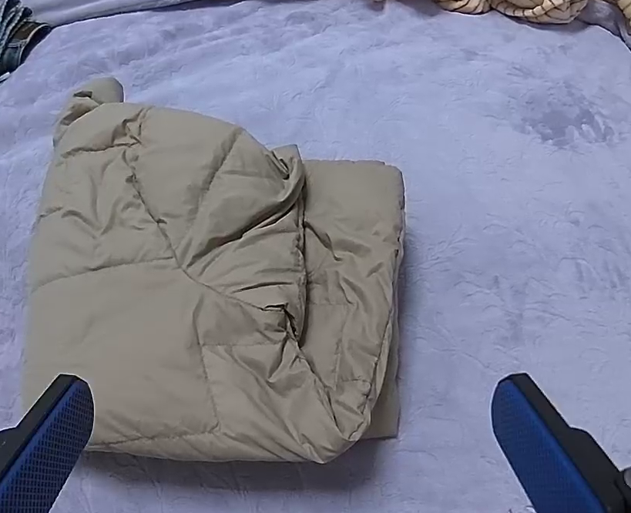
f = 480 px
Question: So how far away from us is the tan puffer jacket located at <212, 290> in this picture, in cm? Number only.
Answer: 30.6

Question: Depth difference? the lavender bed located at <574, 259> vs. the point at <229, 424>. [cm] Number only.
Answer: 15.8

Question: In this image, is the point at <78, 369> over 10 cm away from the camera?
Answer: yes

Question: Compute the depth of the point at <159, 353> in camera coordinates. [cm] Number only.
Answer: 28.0

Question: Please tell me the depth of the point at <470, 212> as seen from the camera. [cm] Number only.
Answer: 45.2

